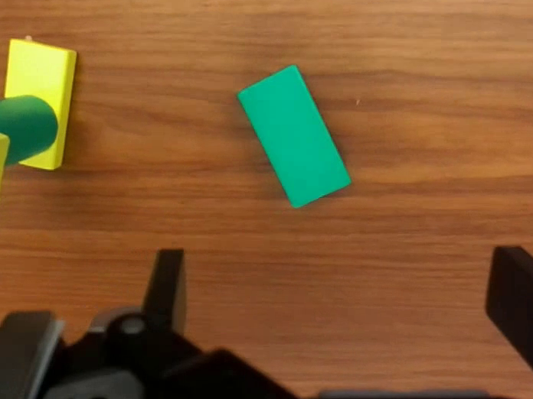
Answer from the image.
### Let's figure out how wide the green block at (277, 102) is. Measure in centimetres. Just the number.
2.8

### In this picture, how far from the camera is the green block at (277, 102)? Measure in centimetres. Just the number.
24.6

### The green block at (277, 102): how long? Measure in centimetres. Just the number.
5.8

